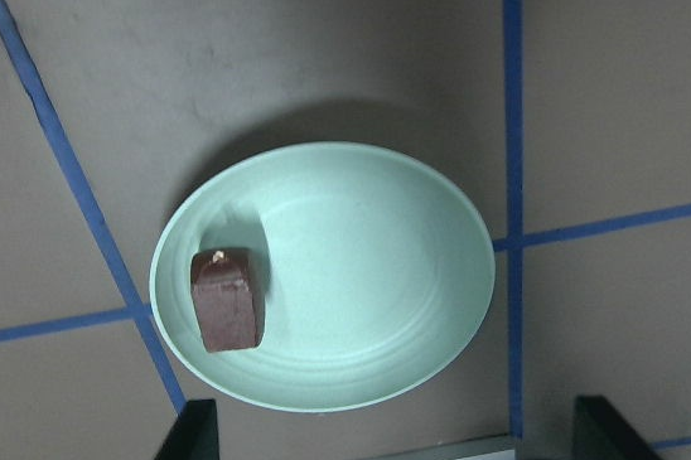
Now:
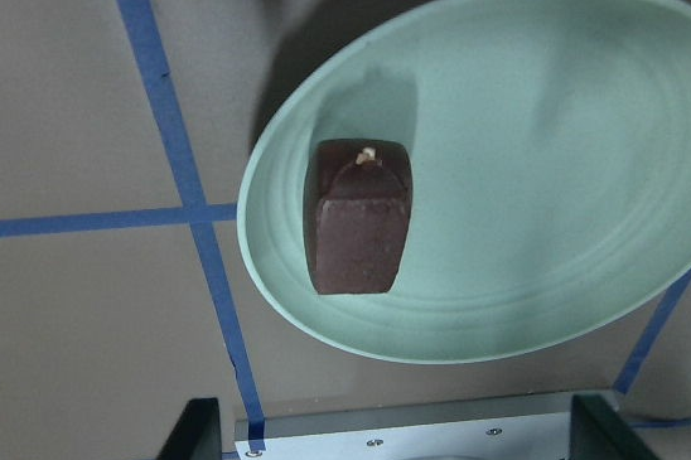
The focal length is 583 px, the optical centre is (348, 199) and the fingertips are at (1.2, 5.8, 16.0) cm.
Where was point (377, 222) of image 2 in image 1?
[232, 297]
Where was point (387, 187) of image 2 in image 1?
[233, 274]
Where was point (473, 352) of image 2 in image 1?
[362, 398]
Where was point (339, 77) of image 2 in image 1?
[204, 210]
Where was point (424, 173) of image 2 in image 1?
[280, 267]
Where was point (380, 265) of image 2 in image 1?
[243, 327]
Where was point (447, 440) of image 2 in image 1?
out of view
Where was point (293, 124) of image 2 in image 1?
[182, 241]
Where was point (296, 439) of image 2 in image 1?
out of view
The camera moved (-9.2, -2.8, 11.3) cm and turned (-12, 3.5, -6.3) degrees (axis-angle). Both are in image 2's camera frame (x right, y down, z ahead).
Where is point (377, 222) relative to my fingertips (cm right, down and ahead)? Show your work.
Same point in image 1: (232, 297)
Lens distortion: small
Corrected for the turn = (232, 297) rotated by (12, -3.5, 6.3) degrees = (192, 159)
Parallax in x = 192 - 377 = -185 px
Pixels from centre = 192 - 348 = -156 px
Depth = (focal length × move right - pixels from centre × move ahead) / parallax = (583 × (-9.2) - (-156) × 11.3) / (-185) = (-5363.6 - (-1762.8)) / (-185) = -3600.8 / (-185) = 19.5 cm
Right of the camera = (x - centre x) × depth / focal length = (377 - 348) × 19.5 / 583 = 1.0 cm
Down from the camera = (y - centre y) × depth / focal length = (222 - 199) × 19.5 / 583 = 0.8 cm
From the fingertips = (right, down, depth) - fingertips = (1.0, 0.8, 19.5) - (1.2, 5.8, 16.0) = (-0.2, -5.0, 3.5) cm
Between the fingers? no
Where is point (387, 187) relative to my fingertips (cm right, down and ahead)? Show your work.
Same point in image 1: (233, 274)
Lens distortion: small
Corrected for the turn = (233, 274) rotated by (12, -3.5, 6.3) degrees = (195, 137)
Parallax in x = 195 - 387 = -192 px
Pixels from centre = 195 - 348 = -153 px
Depth = (focal length × move right - pixels from centre × move ahead) / parallax = (583 × (-9.2) - (-153) × 11.3) / (-192) = (-5363.6 - (-1728.9)) / (-192) = -3634.7 / (-192) = 18.9 cm
Right of the camera = (x - centre x) × depth / focal length = (387 - 348) × 18.9 / 583 = 1.3 cm
Down from the camera = (y - centre y) × depth / focal length = (187 - 199) × 18.9 / 583 = -0.4 cm
From the fingertips = (right, down, depth) - fingertips = (1.3, -0.4, 18.9) - (1.2, 5.8, 16.0) = (0.1, -6.2, 2.9) cm
Between the fingers? no
